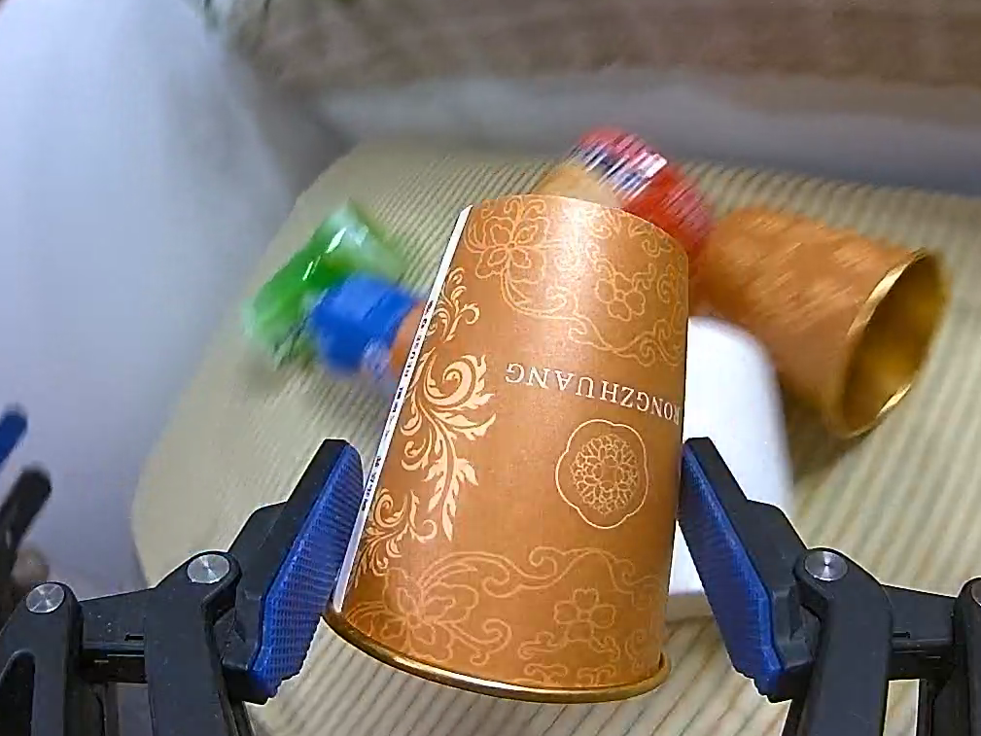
I'm wondering whether the orange patterned paper cup is less wide than 4 centimeters.
A: Yes
B: No
B
